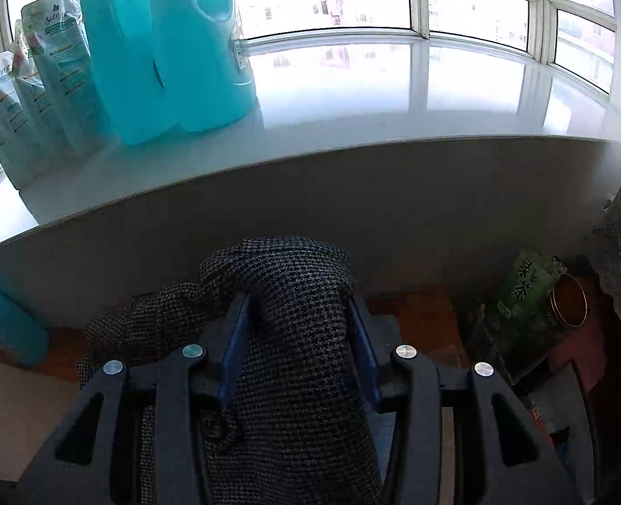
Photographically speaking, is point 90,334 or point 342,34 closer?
point 90,334

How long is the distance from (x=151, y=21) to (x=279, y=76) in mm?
182

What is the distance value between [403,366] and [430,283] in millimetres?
220

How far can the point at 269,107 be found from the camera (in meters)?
0.203

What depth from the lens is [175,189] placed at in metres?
0.148

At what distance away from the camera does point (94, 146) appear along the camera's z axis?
8.90 inches

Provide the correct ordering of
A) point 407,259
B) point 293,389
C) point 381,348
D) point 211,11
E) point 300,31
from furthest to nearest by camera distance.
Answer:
point 300,31 → point 407,259 → point 211,11 → point 293,389 → point 381,348

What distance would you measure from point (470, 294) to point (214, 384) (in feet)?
1.039

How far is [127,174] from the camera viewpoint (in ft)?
0.533

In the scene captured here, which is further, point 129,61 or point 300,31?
point 300,31

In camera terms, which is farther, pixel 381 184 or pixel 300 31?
pixel 300 31

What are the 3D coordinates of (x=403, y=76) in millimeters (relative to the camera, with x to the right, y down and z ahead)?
(111, -199, 252)

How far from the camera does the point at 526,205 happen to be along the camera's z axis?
20.8cm

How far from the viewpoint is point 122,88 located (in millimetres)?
163

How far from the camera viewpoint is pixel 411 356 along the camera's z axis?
7.8cm

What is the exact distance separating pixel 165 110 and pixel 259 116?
9.1cm

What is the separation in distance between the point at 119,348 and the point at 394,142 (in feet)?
0.707

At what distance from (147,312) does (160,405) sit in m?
0.104

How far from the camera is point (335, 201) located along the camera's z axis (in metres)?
0.174

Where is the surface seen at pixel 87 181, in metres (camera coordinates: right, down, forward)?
(-0.192, -0.058, 0.171)

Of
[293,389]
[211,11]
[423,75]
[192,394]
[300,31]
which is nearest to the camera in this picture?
[192,394]

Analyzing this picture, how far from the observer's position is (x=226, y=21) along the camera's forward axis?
0.144 m

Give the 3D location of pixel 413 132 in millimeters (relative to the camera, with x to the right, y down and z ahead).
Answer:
(67, -76, 154)
